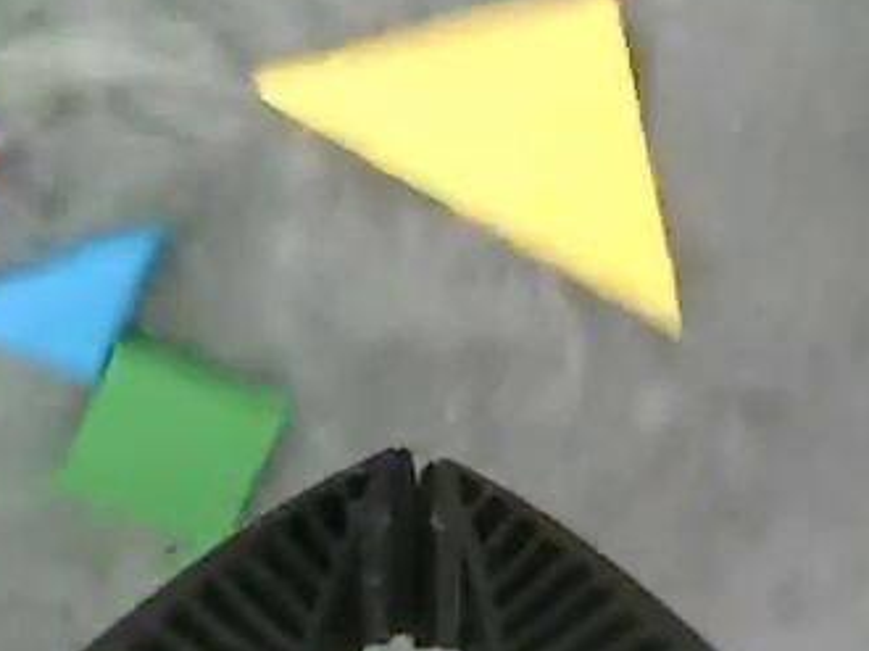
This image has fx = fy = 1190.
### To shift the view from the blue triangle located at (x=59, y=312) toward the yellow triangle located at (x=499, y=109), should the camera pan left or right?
right

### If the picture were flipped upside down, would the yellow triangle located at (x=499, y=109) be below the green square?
yes

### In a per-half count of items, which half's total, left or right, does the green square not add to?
right

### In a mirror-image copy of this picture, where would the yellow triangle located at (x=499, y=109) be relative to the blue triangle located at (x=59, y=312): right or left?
left

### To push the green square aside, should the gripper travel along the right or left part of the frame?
left

